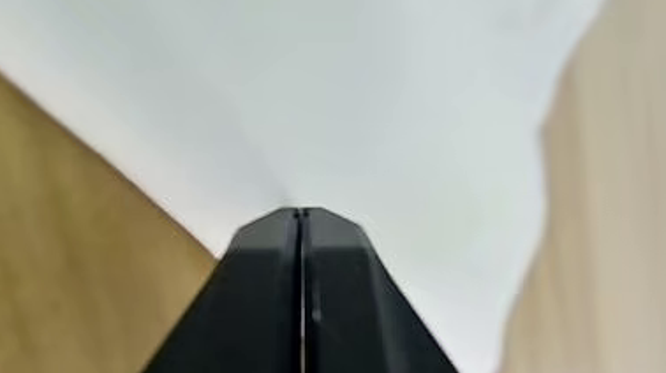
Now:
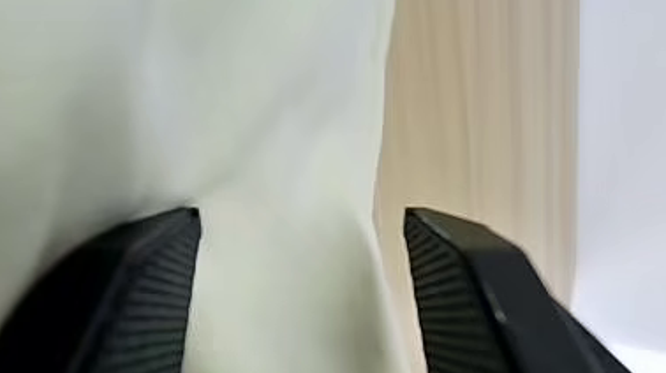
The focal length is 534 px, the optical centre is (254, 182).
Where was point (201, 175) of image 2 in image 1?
[492, 57]
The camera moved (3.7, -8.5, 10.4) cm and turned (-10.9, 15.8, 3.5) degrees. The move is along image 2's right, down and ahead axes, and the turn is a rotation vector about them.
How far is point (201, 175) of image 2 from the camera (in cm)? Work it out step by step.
Match in image 1: (492, 57)
Lens distortion: small
With the camera's turn undone = (492, 57) rotated by (10.9, -15.8, -3.5) degrees = (330, -52)
Shift in y = -52 − 175 = -227 px
Pixels from centre = -52 − 182 = -234 px
Depth = (focal length × move down − pixels from centre × move ahead) / shift = (534 × (-8.5) − (-234) × 10.4) / (-227) = (-4539 − (-2433.6)) / (-227) = -2105.4 / (-227) = 9.3 cm
